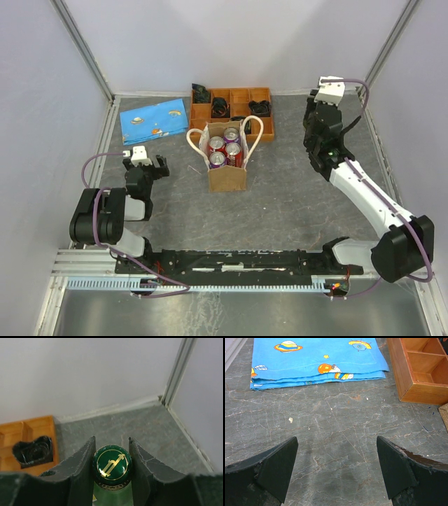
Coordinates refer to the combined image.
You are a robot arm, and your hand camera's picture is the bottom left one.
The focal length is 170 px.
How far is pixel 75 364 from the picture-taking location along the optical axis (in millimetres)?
467

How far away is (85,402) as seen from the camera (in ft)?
1.89

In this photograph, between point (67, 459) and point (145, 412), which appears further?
point (145, 412)

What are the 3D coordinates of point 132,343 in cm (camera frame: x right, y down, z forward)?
(5.7, -21.8, 46.9)

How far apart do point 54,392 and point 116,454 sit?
17.77 inches

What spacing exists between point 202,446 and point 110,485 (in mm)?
546

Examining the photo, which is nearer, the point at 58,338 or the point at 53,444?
the point at 58,338

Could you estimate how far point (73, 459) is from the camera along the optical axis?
0.10 metres

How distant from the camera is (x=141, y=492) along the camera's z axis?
0.08 m

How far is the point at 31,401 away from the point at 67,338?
218 millimetres

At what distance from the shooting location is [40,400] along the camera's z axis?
0.52 metres

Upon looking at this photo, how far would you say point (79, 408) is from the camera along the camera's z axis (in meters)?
0.58

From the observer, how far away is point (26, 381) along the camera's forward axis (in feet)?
1.51

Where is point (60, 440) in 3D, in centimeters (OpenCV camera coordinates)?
(-16.2, 5.9, 54.0)

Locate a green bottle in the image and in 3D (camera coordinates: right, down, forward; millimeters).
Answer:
(112, 468), at (1, 29, 104)

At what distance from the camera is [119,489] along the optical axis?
107 mm

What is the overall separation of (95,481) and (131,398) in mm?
549

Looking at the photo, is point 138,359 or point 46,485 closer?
point 46,485
